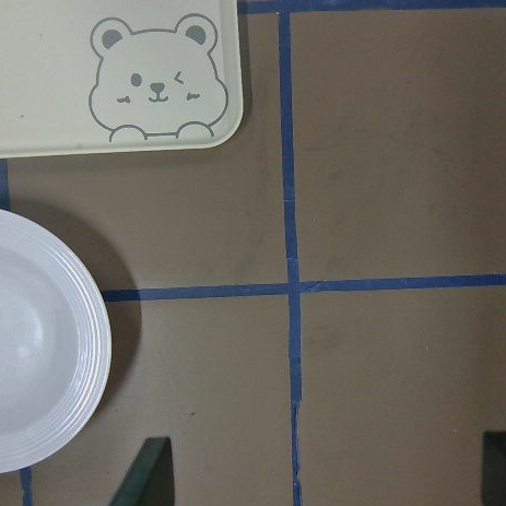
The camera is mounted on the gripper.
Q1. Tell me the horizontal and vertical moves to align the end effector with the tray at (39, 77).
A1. left by 220 millimetres, then up by 183 millimetres

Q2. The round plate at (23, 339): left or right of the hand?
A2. left

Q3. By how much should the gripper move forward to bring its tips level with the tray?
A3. about 286 millimetres

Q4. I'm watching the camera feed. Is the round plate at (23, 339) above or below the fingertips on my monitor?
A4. above

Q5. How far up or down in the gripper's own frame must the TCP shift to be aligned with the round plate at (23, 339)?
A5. down by 41 millimetres

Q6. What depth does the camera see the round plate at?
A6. about 446 millimetres

